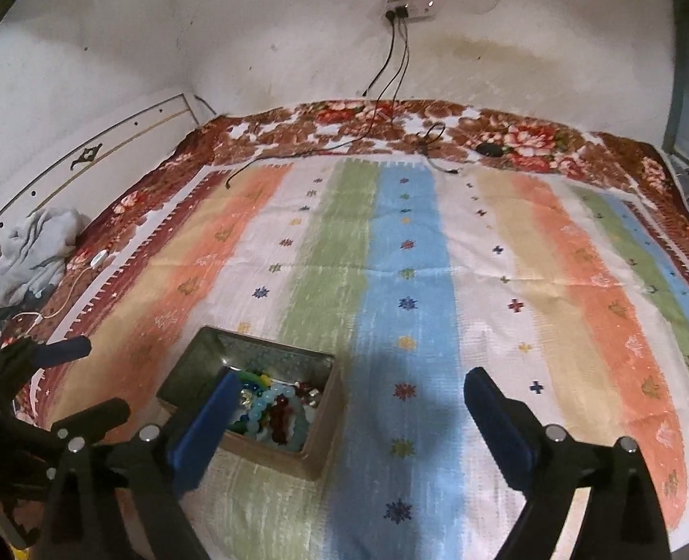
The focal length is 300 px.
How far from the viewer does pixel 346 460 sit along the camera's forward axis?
220 millimetres

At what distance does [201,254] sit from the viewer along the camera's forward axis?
472mm

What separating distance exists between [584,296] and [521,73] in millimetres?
901

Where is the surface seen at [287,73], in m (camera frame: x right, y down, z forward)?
(-0.230, -0.812, 0.947)

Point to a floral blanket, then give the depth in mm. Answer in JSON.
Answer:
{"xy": [524, 138], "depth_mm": 728}

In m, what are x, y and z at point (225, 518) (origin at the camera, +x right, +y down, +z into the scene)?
(-0.106, 0.204, 0.180)

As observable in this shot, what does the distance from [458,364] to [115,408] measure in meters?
0.297

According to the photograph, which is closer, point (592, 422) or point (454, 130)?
point (592, 422)

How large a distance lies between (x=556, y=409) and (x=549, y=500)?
0.256 meters

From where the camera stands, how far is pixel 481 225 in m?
0.459

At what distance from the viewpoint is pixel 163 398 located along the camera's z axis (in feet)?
0.677

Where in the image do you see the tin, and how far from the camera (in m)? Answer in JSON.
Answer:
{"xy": [268, 457], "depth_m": 0.189}

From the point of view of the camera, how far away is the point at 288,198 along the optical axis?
58.5cm

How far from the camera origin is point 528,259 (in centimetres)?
39.1

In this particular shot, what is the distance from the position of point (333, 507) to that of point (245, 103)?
4.443ft

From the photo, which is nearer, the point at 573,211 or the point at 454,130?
the point at 573,211

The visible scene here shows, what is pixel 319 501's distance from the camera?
19.2 centimetres

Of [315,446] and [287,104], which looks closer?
[315,446]

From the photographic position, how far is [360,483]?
0.665 ft

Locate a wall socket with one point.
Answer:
(403, 7)
